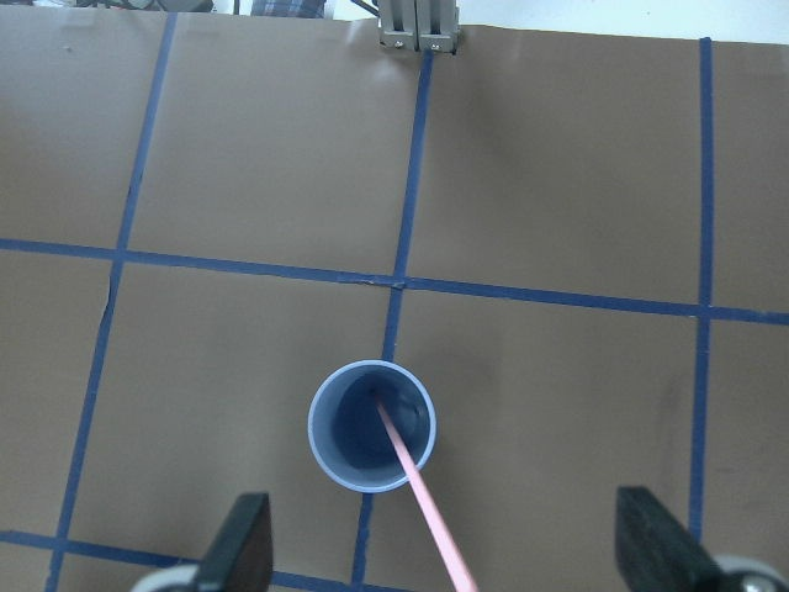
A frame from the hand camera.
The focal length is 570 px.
Question: Estimate how much forward motion is left before the fingertips draw even with the cup.
Options: 25.8cm | 15.0cm
Answer: 25.8cm

Question: sideways move needed to align with the cup?
Options: 4.6cm left | 4.6cm right
Answer: 4.6cm left

